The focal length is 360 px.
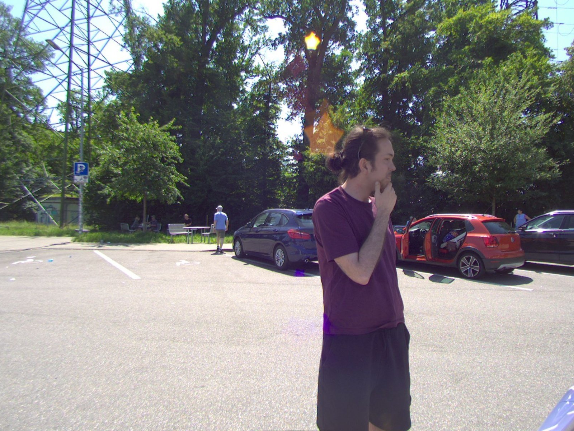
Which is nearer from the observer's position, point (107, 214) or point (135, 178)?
point (135, 178)

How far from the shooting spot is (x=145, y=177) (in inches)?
710

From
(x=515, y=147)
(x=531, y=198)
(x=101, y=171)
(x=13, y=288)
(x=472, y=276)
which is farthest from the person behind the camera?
(x=101, y=171)

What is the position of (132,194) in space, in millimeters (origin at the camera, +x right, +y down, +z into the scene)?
(-7377, -980, 17268)

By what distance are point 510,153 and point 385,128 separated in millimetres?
16666

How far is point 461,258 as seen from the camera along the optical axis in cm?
845

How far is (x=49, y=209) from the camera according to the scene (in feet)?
126

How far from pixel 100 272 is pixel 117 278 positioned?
1.17m

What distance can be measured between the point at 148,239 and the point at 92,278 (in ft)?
29.3

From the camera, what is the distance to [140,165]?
18.3 metres

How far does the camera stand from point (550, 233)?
30.4 ft

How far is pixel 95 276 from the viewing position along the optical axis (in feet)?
26.5

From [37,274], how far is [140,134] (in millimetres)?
11556

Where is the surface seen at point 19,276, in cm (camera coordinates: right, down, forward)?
(-600, 132, 819)

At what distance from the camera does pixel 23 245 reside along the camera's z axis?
15109mm

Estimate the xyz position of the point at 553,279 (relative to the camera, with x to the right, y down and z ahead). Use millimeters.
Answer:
(6040, 1397, 7932)

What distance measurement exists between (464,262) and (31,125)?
6063cm

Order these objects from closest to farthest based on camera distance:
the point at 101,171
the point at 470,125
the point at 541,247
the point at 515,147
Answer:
the point at 541,247, the point at 515,147, the point at 470,125, the point at 101,171

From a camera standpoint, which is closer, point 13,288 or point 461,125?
point 13,288

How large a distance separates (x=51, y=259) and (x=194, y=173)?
15.9m

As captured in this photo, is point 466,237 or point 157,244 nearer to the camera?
point 466,237

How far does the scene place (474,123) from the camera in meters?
17.1

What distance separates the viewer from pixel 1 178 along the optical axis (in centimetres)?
2805
